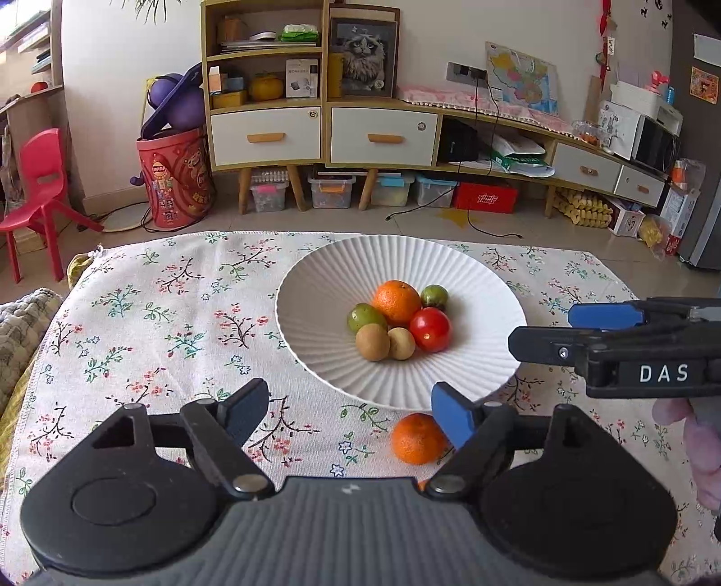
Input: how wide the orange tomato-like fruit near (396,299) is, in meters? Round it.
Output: Roughly 0.04 m
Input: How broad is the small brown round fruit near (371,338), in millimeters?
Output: Roughly 25 mm
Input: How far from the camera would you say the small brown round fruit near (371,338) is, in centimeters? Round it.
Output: Roughly 25 cm
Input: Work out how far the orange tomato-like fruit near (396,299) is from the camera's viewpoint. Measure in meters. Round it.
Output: Roughly 0.28 m
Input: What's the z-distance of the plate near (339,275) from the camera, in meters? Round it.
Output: Roughly 0.32 m
